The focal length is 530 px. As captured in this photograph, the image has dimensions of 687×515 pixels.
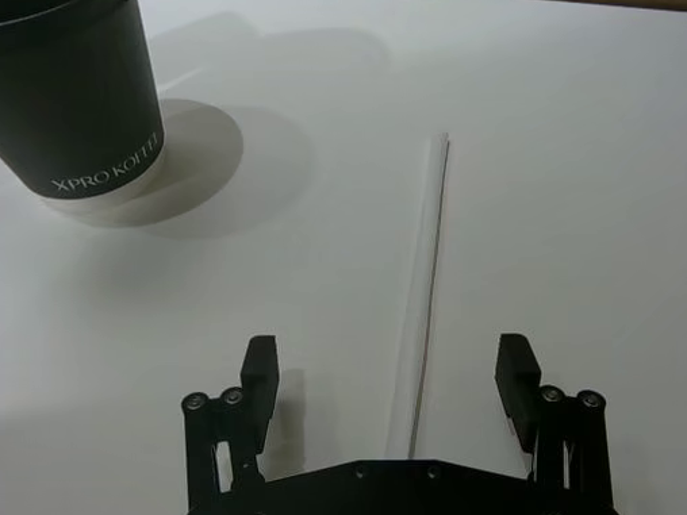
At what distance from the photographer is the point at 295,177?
0.255 meters

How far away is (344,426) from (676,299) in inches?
5.73

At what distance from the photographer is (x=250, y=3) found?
1.195 ft

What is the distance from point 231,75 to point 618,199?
0.725 feet

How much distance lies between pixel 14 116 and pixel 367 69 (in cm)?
18.9

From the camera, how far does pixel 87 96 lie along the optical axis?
0.193 metres

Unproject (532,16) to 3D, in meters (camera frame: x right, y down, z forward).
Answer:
(0.126, -0.161, 0.346)

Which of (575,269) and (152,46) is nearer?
(575,269)

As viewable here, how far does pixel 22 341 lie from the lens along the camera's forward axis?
0.664 feet

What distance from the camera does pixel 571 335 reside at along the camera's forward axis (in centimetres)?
20.3

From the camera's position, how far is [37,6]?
0.166 meters

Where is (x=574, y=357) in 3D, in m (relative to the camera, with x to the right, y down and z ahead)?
(0.086, 0.037, 0.197)

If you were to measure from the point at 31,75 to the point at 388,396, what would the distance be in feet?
0.538

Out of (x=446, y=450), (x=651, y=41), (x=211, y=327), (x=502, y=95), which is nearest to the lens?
(x=446, y=450)

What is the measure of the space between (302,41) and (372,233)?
164 mm

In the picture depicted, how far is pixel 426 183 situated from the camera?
9.92 inches

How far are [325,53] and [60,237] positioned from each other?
0.185 metres

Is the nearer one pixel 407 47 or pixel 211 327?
pixel 211 327

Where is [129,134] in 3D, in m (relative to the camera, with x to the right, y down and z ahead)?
(-0.088, -0.050, 0.217)

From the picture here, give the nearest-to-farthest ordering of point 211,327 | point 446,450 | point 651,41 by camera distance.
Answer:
1. point 446,450
2. point 211,327
3. point 651,41

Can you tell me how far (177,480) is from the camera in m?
0.172

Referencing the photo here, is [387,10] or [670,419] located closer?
[670,419]

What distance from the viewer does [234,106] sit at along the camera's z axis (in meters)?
0.291
